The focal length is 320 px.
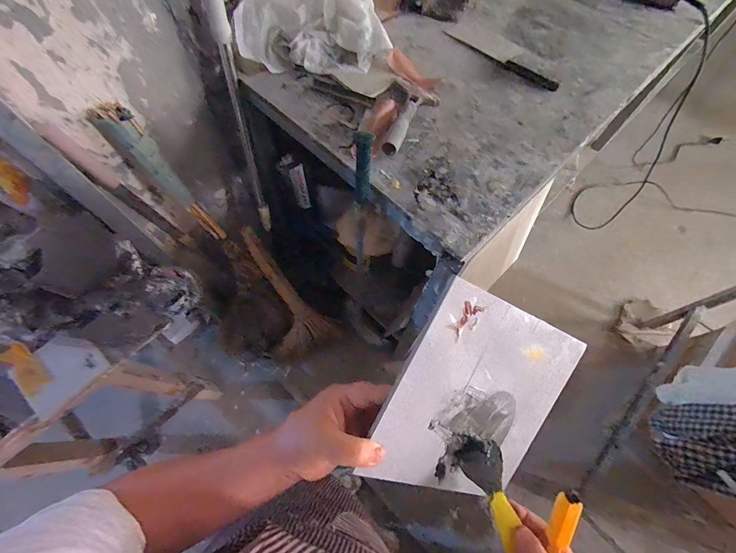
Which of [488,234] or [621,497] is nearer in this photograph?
[488,234]

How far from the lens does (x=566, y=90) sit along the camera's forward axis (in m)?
0.632

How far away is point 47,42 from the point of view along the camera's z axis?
17.99 inches

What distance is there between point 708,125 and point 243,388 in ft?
8.686

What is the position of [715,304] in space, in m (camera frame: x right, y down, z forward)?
(1.018, 0.081, 0.944)

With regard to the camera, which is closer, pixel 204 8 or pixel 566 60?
pixel 204 8

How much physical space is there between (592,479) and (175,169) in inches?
50.76

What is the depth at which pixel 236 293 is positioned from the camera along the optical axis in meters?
0.972

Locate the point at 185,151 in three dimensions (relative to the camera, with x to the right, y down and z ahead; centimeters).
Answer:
(-40.8, -28.0, 71.9)

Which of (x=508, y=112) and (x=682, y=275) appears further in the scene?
(x=682, y=275)

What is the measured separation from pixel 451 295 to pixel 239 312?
915mm

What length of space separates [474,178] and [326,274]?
0.601m

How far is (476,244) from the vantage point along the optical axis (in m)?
0.481

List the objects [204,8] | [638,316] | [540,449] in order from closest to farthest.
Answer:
[204,8]
[540,449]
[638,316]

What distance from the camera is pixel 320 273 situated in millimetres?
1022

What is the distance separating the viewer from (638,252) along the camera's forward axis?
1333 millimetres

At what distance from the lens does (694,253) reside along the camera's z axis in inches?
51.38

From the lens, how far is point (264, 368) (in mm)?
1212

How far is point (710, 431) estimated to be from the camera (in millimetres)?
588

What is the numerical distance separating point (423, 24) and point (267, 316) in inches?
35.52

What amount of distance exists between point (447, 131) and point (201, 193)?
61.4 cm

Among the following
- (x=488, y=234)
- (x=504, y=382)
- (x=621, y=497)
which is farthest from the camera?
(x=621, y=497)

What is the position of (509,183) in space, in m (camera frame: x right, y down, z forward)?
(0.234, -0.153, 0.533)
